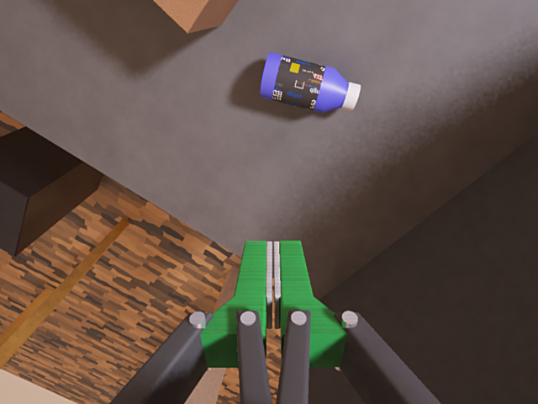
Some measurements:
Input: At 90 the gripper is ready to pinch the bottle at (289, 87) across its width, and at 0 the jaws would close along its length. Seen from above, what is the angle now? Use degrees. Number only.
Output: 12
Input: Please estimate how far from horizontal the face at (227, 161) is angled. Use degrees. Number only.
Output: 0
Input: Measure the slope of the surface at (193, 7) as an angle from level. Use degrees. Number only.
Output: 0
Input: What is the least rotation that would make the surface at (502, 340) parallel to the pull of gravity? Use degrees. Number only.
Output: 0
